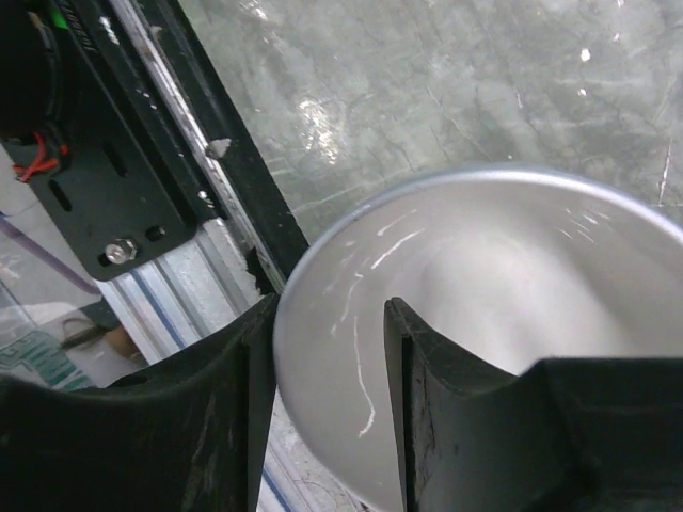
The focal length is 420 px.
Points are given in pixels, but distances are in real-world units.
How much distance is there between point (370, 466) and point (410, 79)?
13.6 centimetres

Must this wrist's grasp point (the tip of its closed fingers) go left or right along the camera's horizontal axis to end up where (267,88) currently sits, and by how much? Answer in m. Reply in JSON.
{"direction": "left", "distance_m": 0.029}

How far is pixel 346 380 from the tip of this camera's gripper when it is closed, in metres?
0.03

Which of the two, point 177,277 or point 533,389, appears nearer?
point 533,389

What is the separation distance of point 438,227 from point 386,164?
3.1cm

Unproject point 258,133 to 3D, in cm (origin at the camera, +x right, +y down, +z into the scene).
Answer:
(-3.7, -4.8, 16.9)

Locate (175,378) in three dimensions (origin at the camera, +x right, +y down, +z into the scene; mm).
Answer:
(-32, 23, 76)

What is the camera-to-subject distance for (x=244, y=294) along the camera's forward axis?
199mm

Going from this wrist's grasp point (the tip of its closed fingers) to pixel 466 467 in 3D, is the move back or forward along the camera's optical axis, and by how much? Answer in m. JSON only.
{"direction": "back", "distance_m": 0.092}

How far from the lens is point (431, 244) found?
0.511 feet

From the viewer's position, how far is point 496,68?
138mm

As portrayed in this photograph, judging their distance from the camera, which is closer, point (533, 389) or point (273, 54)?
point (533, 389)

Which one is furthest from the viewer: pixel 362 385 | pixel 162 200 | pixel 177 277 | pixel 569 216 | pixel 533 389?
pixel 177 277

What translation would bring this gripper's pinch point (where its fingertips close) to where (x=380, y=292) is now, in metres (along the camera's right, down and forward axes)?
(0.015, -0.002, 0.010)

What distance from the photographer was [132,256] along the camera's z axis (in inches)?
7.73

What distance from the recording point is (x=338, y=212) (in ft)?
0.56

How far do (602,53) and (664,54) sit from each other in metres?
0.02

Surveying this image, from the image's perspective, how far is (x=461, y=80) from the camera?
142 millimetres

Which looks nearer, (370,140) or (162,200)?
(370,140)

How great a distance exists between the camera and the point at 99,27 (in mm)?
168

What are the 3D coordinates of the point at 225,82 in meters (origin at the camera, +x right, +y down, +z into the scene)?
(-0.049, -0.067, 0.164)

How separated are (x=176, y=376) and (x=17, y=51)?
0.15 meters

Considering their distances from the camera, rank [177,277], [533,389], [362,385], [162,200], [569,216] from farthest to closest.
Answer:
[177,277] → [162,200] → [362,385] → [569,216] → [533,389]

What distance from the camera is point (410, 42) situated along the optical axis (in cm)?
14.2

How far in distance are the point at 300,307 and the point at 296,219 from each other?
5.2 centimetres

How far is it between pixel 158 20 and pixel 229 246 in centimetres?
10.0

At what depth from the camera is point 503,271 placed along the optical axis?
160 mm
